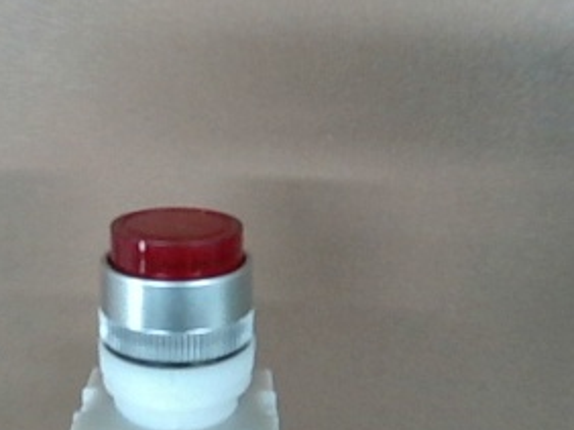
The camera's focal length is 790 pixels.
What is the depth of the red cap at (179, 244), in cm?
13.5
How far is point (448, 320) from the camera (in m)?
0.223
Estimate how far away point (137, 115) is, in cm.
20.7
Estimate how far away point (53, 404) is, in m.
0.225
